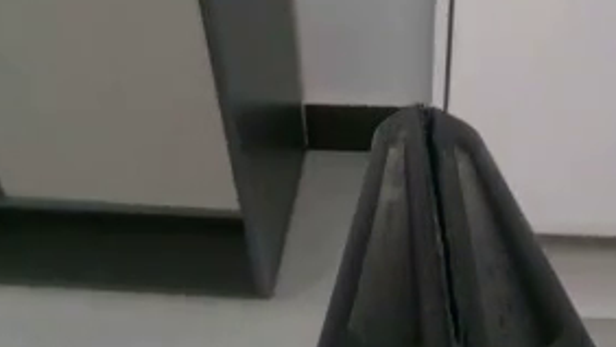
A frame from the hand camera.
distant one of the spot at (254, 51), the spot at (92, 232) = spot at (92, 232)
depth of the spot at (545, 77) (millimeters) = 534
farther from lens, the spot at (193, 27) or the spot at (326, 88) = spot at (326, 88)
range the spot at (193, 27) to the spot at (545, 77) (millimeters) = 272
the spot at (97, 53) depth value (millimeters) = 582
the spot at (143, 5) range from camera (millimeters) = 546
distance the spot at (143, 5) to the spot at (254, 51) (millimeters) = 142
